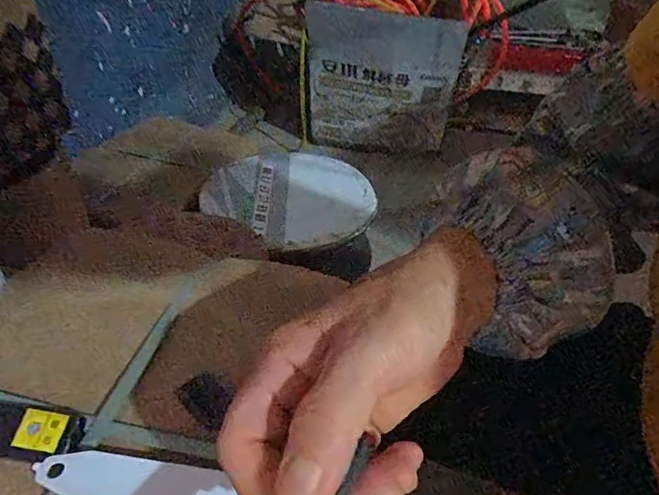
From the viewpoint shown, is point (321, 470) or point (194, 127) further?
point (194, 127)

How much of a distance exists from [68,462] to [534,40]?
4.581 feet

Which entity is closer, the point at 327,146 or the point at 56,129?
the point at 56,129

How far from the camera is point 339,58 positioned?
111.7 cm

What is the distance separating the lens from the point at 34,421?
0.753 feet

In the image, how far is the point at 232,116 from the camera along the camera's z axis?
1.287 metres

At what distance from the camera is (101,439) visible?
23.9 cm

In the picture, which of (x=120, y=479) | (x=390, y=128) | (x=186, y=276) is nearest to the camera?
(x=120, y=479)

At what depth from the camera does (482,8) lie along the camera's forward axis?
976 mm

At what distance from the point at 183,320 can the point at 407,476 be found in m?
0.172

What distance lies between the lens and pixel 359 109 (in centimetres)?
121.5

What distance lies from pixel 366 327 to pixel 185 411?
0.433 feet

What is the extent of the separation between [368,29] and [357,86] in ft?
0.442

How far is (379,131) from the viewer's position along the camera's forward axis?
1221mm

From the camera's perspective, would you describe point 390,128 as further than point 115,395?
Yes

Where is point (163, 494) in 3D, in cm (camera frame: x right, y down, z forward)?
(-7.3, 10.9, 21.5)

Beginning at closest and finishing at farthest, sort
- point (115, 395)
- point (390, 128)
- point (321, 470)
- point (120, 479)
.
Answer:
point (321, 470) → point (120, 479) → point (115, 395) → point (390, 128)

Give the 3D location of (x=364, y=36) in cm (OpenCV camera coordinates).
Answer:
(7.8, -47.5, 109.1)

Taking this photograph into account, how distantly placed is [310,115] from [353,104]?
11.6 cm

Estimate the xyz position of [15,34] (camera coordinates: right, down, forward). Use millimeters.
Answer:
(-290, -197, 449)

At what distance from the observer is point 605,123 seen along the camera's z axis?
0.298 metres

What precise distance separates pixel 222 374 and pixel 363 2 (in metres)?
0.963

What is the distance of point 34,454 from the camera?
0.225 m
